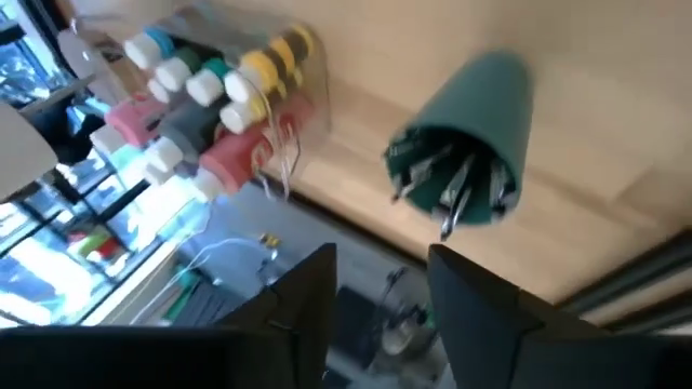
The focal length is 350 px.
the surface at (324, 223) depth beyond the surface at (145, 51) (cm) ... 23
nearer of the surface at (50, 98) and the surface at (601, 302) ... surface at (601, 302)
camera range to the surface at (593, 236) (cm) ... 34
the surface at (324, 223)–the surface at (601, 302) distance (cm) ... 37
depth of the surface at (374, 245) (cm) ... 54
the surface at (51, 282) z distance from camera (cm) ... 366
